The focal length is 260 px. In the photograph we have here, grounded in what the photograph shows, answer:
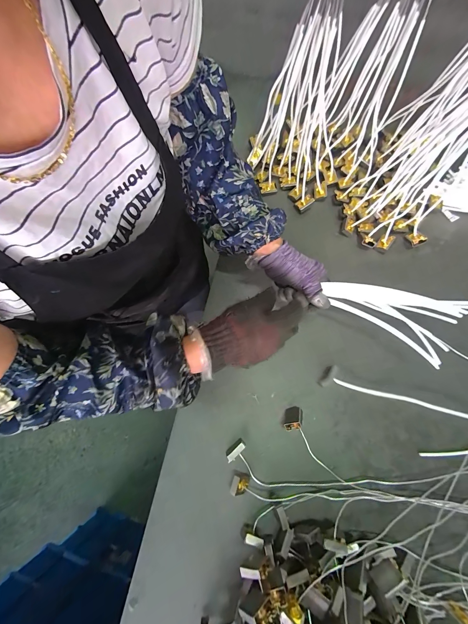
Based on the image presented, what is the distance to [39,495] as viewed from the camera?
0.962 meters

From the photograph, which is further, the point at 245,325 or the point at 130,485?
the point at 130,485

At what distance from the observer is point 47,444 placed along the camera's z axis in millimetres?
1006

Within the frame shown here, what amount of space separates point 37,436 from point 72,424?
128mm

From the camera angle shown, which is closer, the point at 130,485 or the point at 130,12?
the point at 130,12

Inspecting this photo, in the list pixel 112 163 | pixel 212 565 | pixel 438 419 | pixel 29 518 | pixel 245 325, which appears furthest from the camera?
pixel 29 518

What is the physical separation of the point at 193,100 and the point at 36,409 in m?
0.357

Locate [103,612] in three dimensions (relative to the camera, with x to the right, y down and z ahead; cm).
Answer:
(-30.0, 69.2, 58.6)

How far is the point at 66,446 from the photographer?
3.309ft

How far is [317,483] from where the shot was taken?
15.69 inches

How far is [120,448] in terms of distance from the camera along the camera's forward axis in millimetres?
1035

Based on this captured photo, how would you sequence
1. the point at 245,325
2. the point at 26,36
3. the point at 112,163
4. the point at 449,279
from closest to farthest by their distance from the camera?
the point at 26,36 → the point at 112,163 → the point at 245,325 → the point at 449,279

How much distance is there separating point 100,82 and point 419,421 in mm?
572

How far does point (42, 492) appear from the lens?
96.7 cm

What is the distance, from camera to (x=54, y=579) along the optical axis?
0.597 m

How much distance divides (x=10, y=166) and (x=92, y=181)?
2.17 inches

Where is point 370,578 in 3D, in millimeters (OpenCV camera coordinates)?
(175, 343, 329)

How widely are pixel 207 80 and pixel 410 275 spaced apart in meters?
0.478

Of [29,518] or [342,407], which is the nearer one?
[342,407]

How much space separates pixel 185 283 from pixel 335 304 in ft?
1.101

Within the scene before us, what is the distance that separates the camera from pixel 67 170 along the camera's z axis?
0.554ft

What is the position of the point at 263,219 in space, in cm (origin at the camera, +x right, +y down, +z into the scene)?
(4.1, -13.1, 36.4)

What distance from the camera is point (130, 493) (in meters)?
0.962
